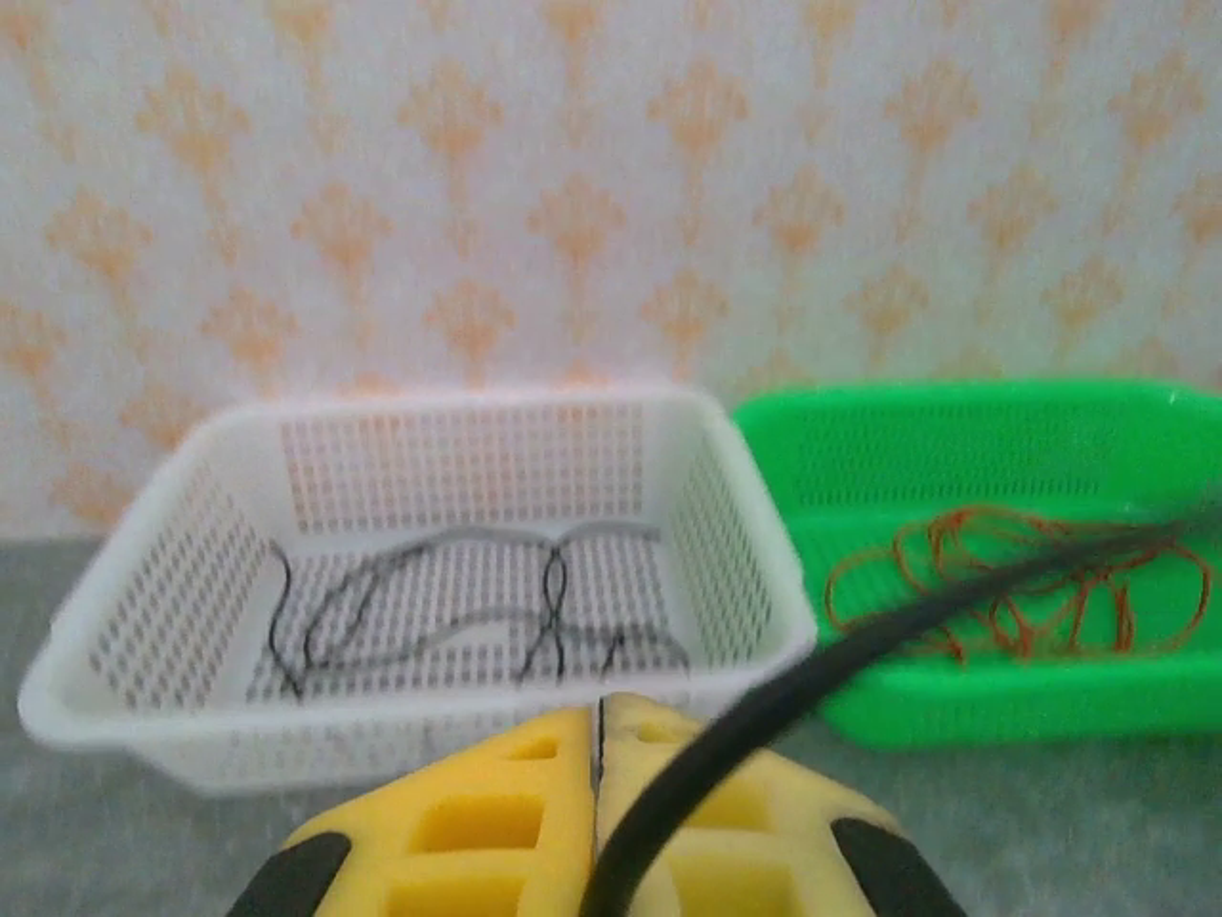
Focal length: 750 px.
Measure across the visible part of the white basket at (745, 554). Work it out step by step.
Real size ≈ 35.4 cm
Opposite edges: (58, 613), (795, 554)
Size in the image = √((795 - 58)² + (613 - 554)²) = 739 px
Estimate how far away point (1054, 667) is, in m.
0.331
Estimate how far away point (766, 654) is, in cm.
36.1
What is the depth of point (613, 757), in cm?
7.4
